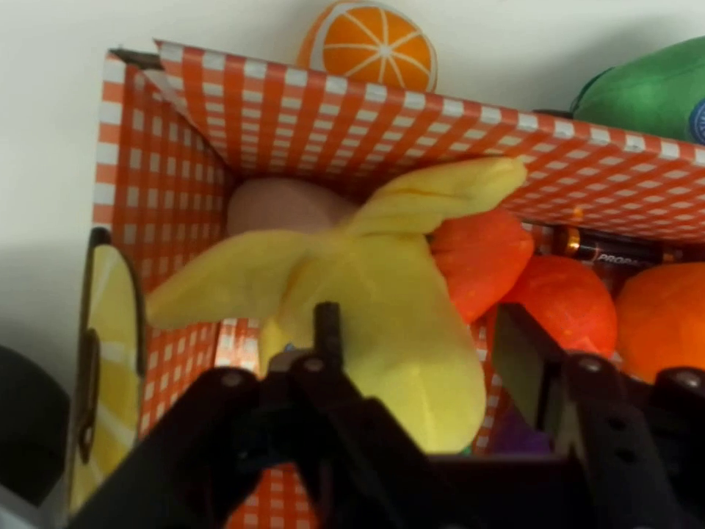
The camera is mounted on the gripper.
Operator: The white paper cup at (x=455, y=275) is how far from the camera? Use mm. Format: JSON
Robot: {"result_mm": null}
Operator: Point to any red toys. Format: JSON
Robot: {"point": [482, 261]}
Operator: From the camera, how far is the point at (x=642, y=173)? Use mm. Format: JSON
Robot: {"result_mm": 172}
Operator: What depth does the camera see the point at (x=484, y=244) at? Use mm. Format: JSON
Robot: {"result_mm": 188}
